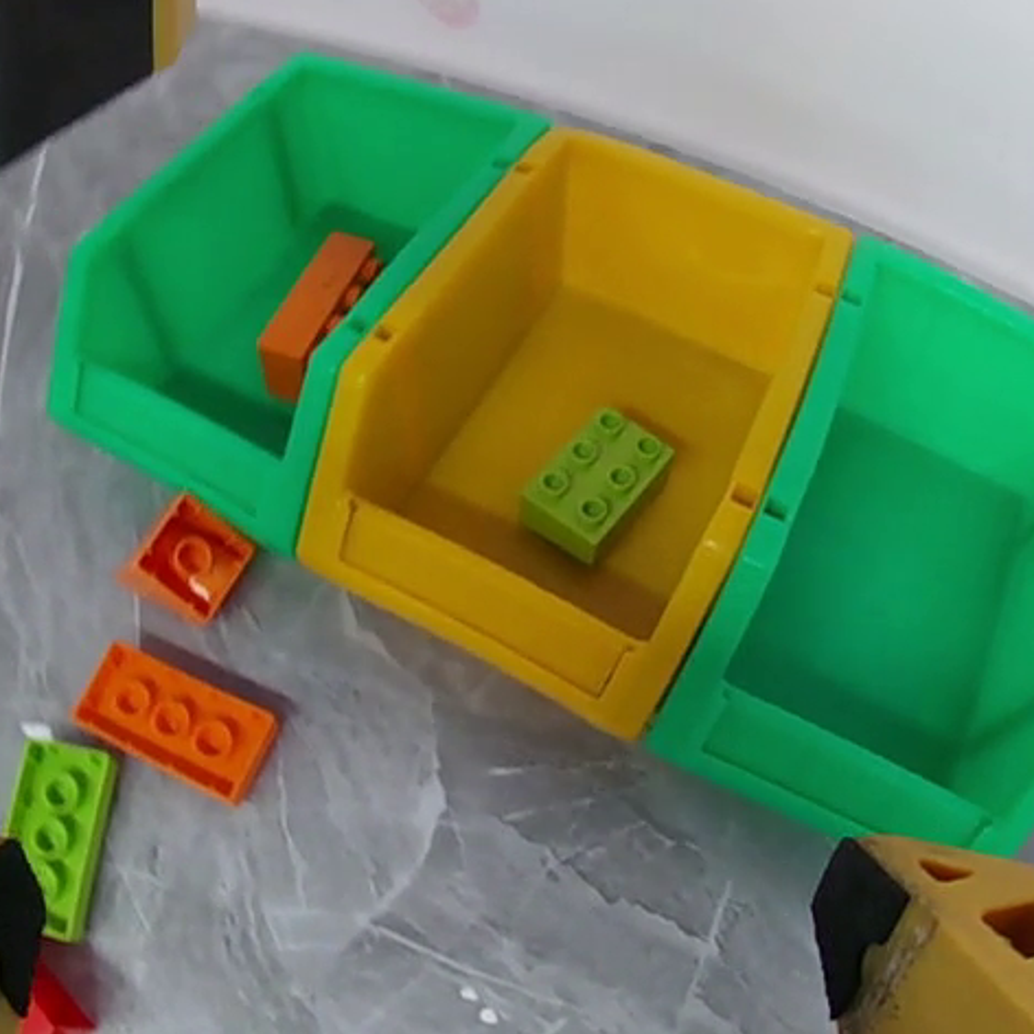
Comparing the orange brick near <204, 737> with the yellow bin near <618, 279>, is it an error to call the orange brick near <204, 737> the smaller one?
Answer:
No.
If the ratio of the length of the yellow bin near <618, 279> to the length of the orange brick near <204, 737> were reported as greater than 1, would that be an error?
Answer:
No.
To centre the orange brick near <204, 737> in the frame, would a right or left pan of the camera help?
Answer:
Left.
